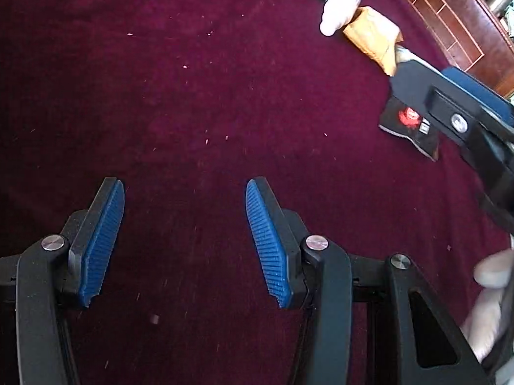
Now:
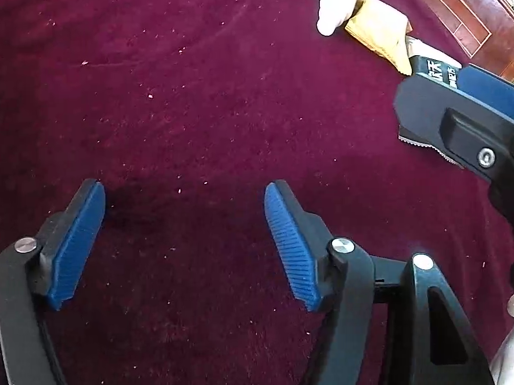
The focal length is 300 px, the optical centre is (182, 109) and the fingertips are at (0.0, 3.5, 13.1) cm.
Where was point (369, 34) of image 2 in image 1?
[364, 39]
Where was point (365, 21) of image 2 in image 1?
[361, 27]
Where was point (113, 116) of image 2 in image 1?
[154, 79]
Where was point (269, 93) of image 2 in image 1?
[278, 76]
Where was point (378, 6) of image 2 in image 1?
[375, 16]
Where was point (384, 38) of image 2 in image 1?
[376, 43]
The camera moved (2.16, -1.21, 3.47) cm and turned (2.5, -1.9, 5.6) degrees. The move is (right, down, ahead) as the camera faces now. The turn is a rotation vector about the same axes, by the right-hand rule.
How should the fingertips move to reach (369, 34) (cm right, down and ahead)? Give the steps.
Same point in image 1: (364, 39)
Lens distortion: too large to triangulate
Depth ≈ 20.3 cm
Right of the camera ≈ 15.2 cm
Down from the camera ≈ -6.0 cm
From the fingertips = (right, down, depth) − fingertips = (15.2, -6.0, 20.3) − (0.0, 3.5, 13.1) = (15.2, -9.5, 7.2) cm
Would closing now pinch that exact spot? no
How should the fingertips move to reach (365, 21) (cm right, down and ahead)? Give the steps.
Same point in image 1: (361, 27)
Lens distortion: too large to triangulate
Depth ≈ 20.9 cm
Right of the camera ≈ 15.2 cm
Down from the camera ≈ -7.3 cm
From the fingertips = (right, down, depth) − fingertips = (15.2, -7.3, 20.9) − (0.0, 3.5, 13.1) = (15.2, -10.8, 7.8) cm
Would closing now pinch that exact spot? no
